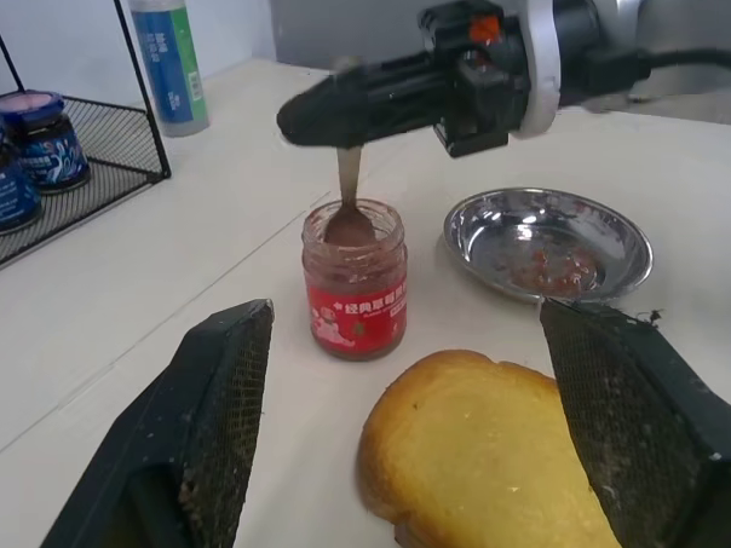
I want to know how far the round steel dish seen at (550,238) is from the spot at (529,5). Roughly is fine. Write numbers in words. Twenty-one centimetres.
From where this photo was taken, how far away is the spot at (156,391)? Roughly is fine. Write numbers in words. Seven centimetres.
what is distance of the round steel dish seen at (550,238) to the camera
Roughly is fine. Write numbers in words. Thirty-six centimetres.
What's the distance to the spoon seen at (347,180) from the camera position? Roughly is fine. Write numbers in words. Twenty-five centimetres.
From the spoon seen at (347,180), how far is the jam seen at (350,236)? Roughly is fine. Write numbers in words. Three centimetres.
Let me know the depth of the jam seen at (350,236). Roughly is fine. Write numbers in words. Twenty-five centimetres.
Report the depth value at the spot at (355,361). Roughly is fine. Write numbers in words. Twenty-eight centimetres.
In this picture, how far from the camera is the spot at (17,171)? Roughly is fine. Write numbers in words. Thirty-eight centimetres.
